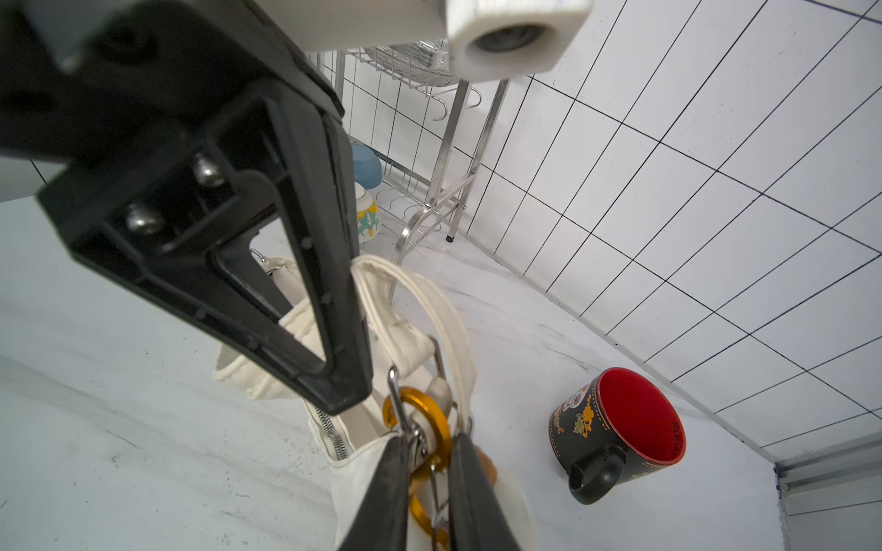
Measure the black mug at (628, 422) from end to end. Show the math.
Actual span ≈ 14.6 cm
Opposite edges: (557, 456), (669, 403)
Span in pixels = √((669 − 557)² + (456 − 403)²) = 124 px
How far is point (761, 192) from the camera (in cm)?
38.6
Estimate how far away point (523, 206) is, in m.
0.598
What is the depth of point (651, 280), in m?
0.506
